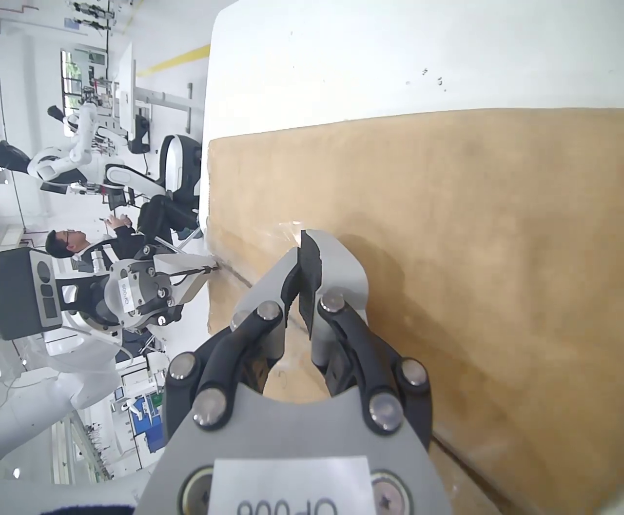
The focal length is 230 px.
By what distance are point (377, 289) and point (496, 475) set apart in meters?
0.08

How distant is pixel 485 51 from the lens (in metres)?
0.17

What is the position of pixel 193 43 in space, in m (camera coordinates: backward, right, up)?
(-2.094, -1.037, 1.968)

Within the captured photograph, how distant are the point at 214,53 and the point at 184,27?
2.67 meters

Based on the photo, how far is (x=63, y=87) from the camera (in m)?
4.23

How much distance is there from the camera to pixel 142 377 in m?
4.35

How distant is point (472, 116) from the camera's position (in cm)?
6.4

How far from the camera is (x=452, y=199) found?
72 millimetres

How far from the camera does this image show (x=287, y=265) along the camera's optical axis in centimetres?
11.4

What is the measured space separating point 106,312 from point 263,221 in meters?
0.20

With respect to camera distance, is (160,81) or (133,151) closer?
(160,81)

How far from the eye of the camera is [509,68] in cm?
16.5

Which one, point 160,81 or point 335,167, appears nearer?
point 335,167

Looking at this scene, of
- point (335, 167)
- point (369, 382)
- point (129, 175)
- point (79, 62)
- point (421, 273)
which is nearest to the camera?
point (369, 382)

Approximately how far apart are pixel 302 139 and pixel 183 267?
0.16 meters

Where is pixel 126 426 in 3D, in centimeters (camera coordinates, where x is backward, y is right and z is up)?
(-420.2, -336.5, -338.7)

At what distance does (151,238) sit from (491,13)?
228.1cm

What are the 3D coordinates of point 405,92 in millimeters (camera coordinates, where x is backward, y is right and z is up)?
(-232, 107, 162)

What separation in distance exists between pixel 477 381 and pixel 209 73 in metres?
0.78

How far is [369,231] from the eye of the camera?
0.328 feet

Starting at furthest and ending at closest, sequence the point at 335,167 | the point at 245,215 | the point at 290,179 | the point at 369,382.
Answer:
the point at 245,215, the point at 290,179, the point at 335,167, the point at 369,382

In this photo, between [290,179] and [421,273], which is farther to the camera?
[290,179]

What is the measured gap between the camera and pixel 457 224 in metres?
0.07
